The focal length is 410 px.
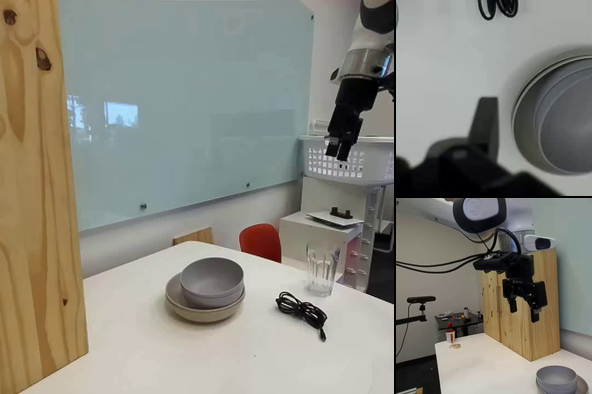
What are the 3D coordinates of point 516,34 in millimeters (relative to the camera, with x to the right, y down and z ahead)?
(33, -92, 598)

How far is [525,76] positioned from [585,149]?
152 millimetres

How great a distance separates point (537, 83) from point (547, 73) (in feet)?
0.077

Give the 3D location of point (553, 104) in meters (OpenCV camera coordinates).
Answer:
(0.086, 0.010, 0.595)

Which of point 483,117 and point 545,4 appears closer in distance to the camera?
point 483,117

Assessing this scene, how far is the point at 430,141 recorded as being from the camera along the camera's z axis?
0.694m

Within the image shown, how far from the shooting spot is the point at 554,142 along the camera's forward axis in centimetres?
63.5

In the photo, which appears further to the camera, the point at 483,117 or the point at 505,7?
the point at 505,7

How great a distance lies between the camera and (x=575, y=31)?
60.0cm

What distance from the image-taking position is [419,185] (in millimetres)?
115

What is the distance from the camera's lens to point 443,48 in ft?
1.982

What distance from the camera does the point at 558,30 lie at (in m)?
0.597

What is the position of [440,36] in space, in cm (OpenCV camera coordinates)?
(-7.5, -8.8, 59.3)

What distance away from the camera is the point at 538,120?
0.597m

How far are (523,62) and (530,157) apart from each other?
0.490 ft

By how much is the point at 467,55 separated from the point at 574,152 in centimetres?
22.6

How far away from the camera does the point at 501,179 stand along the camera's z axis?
10.0cm

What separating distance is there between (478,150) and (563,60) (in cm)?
50.6

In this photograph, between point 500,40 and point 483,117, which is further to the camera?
point 500,40

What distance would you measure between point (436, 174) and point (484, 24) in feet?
1.598

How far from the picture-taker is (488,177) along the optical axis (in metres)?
0.106
